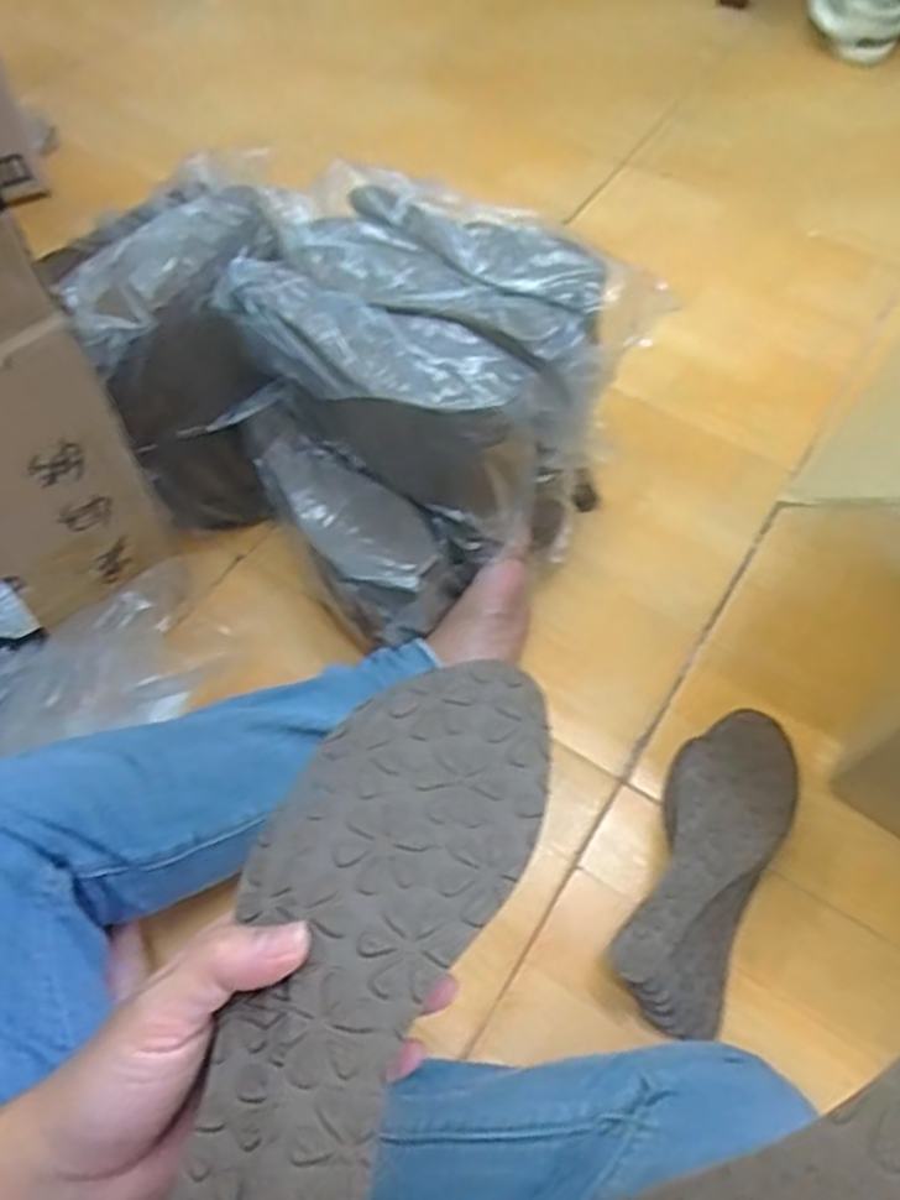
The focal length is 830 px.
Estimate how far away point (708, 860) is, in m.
0.591
